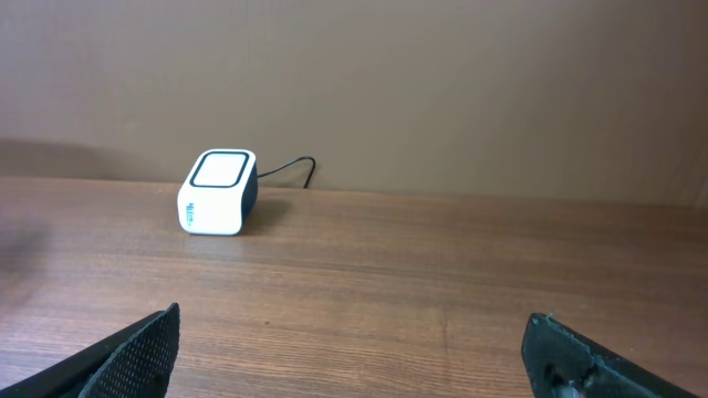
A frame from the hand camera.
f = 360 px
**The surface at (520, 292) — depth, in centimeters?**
38.8 centimeters

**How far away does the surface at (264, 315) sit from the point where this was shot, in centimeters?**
35.5 centimeters

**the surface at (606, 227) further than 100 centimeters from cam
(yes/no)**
no

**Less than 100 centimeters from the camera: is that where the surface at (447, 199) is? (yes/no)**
yes

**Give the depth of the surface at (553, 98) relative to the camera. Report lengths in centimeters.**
53.9 centimeters

